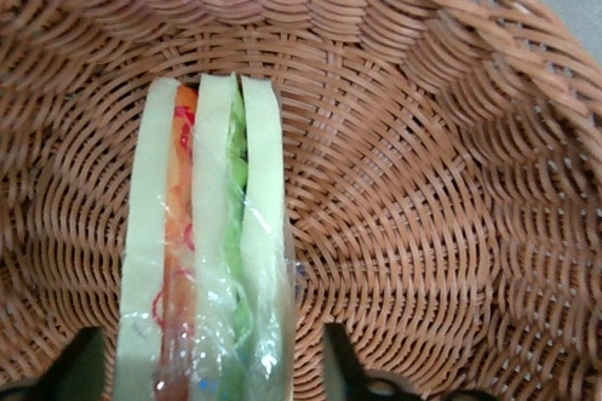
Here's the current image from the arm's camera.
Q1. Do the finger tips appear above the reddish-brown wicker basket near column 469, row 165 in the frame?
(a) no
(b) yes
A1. (a)

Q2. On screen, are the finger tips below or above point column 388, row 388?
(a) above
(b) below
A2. (a)

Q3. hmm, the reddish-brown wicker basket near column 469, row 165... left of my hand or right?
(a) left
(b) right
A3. (b)

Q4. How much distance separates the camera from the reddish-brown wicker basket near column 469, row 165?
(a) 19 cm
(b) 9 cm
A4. (a)

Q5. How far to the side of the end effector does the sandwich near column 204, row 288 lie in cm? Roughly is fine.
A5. left by 1 cm

